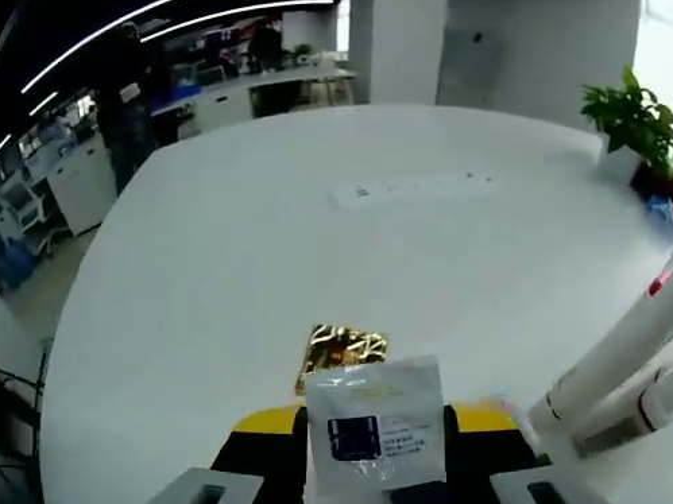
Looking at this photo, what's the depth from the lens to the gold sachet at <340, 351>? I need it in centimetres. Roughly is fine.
22
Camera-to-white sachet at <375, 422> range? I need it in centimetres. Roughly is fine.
10
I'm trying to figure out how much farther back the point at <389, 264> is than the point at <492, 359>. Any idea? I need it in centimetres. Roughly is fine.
9
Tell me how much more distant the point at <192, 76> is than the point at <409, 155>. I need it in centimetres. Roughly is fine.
226
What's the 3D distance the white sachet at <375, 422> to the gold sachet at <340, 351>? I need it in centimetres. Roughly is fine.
12
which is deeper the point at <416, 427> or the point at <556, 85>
point at <556, 85>
